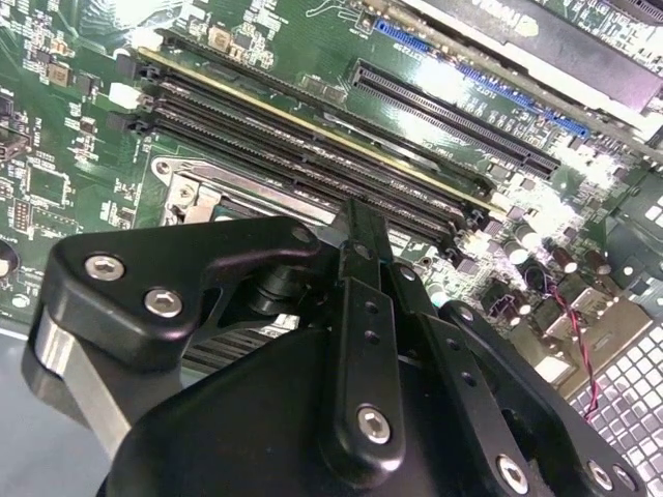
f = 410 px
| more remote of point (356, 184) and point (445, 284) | point (445, 284) |
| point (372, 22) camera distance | 14.6 centimetres |
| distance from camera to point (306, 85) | 15.8 centimetres |
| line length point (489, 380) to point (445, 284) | 10.4 centimetres |
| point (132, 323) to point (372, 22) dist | 13.2 centimetres |
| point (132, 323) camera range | 6.5 centimetres |
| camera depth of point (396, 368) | 7.9 centimetres |
